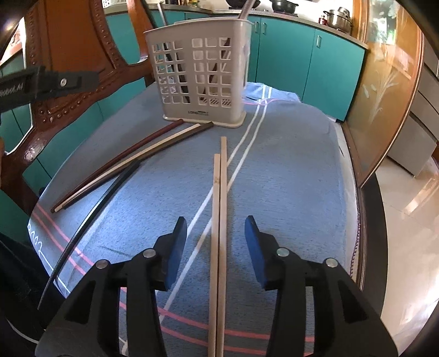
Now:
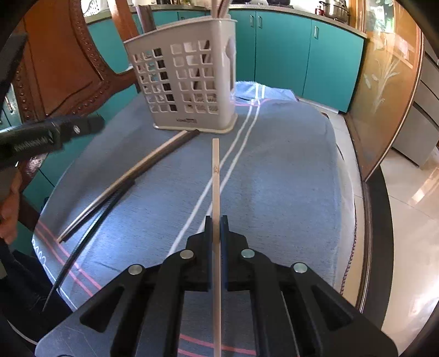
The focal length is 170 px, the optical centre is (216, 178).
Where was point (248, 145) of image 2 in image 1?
[258, 138]
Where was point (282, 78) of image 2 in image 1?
[282, 84]
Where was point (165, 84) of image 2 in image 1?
[181, 76]
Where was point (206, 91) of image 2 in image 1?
[221, 85]
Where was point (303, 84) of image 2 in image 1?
[302, 90]
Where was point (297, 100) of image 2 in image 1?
[301, 102]
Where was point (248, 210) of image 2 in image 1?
[261, 195]
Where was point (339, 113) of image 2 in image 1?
[337, 121]
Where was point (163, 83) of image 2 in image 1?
[179, 75]
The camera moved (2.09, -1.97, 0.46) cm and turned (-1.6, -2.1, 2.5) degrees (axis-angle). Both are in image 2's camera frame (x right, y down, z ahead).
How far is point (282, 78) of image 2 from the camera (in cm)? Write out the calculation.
Match in image 1: (282, 84)
Lens distortion: too large to triangulate
Depth ≈ 114.2 cm
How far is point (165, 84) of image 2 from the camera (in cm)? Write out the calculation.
Match in image 1: (181, 76)
Lens distortion: too large to triangulate
Depth ≈ 19.5 cm
